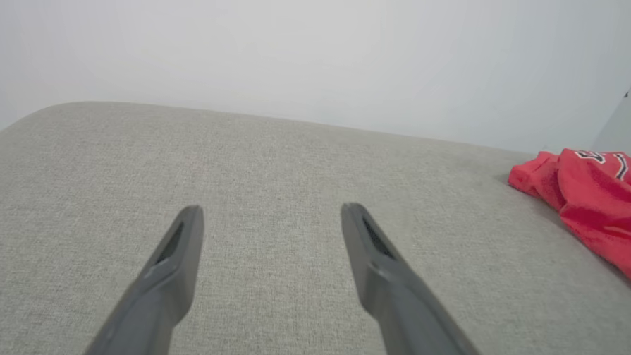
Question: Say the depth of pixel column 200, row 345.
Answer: 20.5cm.

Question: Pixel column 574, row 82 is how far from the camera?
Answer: 70.8cm.

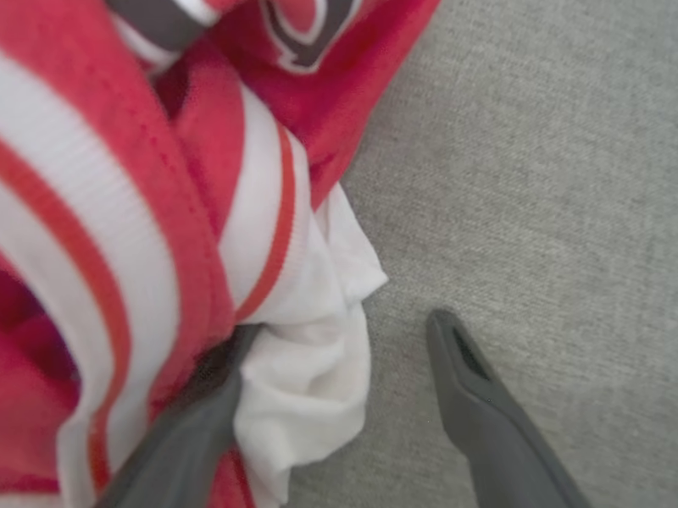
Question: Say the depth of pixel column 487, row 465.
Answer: 7.2cm.

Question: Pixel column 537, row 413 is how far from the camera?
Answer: 10.0cm.

